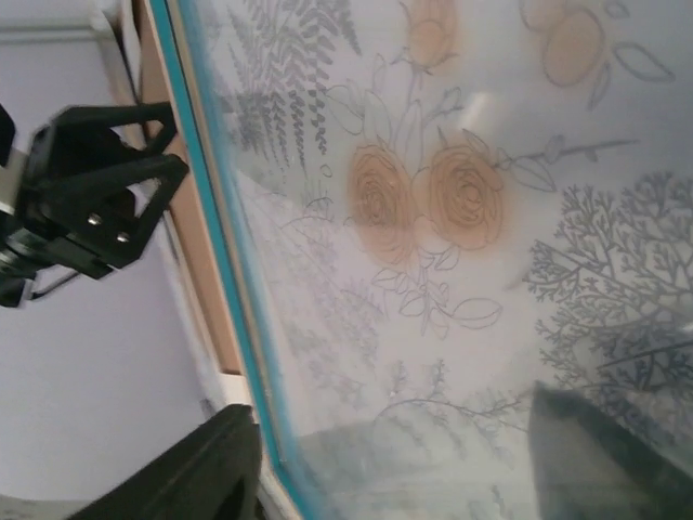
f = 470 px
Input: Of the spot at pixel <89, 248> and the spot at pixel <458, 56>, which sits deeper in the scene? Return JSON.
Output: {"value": "spot at pixel <89, 248>"}
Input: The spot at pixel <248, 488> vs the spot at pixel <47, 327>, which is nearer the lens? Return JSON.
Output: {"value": "spot at pixel <248, 488>"}
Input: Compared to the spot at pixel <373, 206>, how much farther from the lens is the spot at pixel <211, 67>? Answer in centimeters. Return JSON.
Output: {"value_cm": 11.8}
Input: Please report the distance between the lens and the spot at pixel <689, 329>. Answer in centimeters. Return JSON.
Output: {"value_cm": 7.2}
